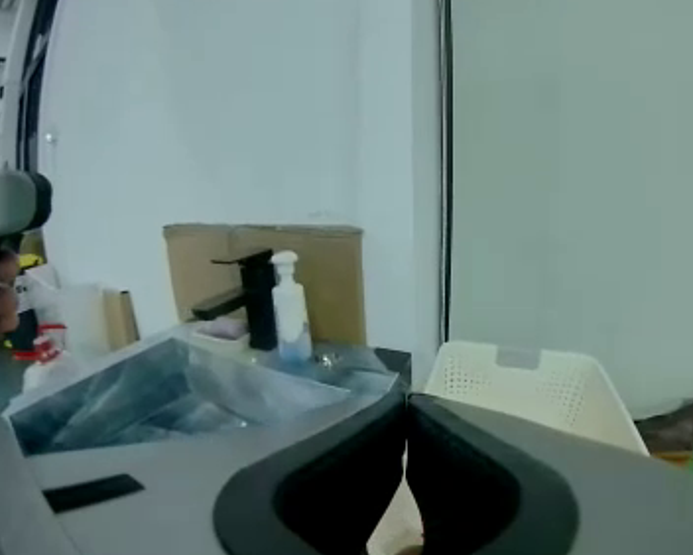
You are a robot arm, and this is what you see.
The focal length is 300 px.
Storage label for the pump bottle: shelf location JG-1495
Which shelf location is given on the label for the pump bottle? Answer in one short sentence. The shelf location for the pump bottle is JG-1495.
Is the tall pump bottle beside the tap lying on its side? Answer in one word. No
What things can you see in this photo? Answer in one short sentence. I can see a sink with a black faucet, a white pump bottle, a piece of cardboard, a pale plastic basket and the dark gripper jaws.
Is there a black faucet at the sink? Yes, there is a black faucet at the sink.
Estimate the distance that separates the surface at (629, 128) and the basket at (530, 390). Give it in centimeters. 56.8
